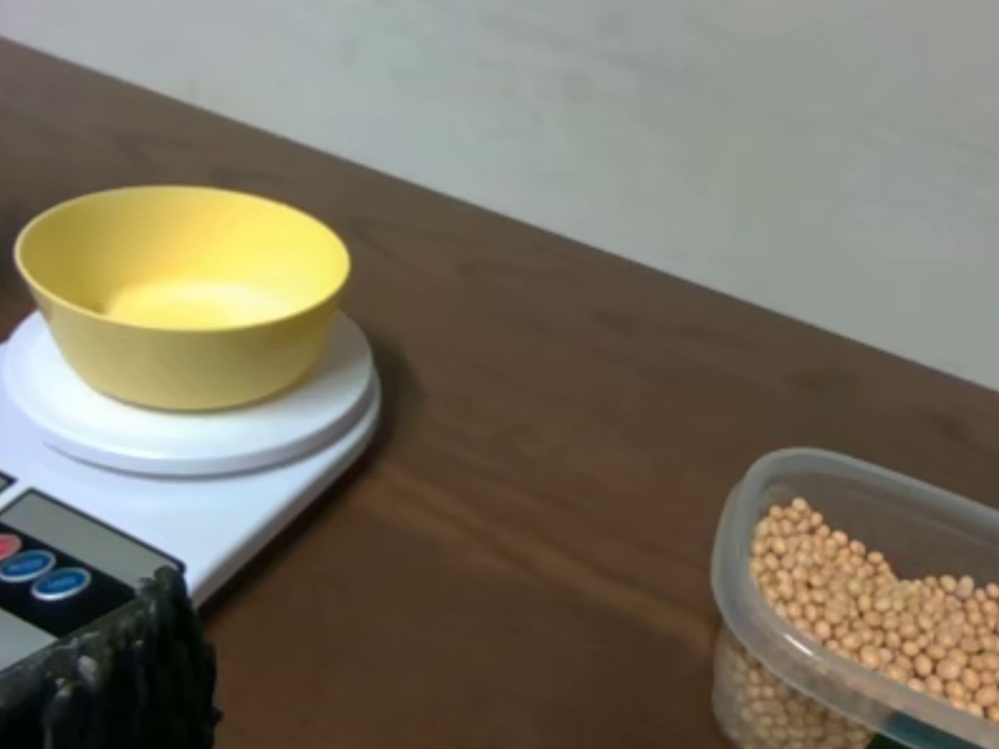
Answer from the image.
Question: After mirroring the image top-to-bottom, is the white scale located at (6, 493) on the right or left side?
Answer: left

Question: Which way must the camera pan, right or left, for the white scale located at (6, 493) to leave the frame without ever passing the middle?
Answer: right

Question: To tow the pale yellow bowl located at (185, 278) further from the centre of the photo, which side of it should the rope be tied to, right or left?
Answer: left

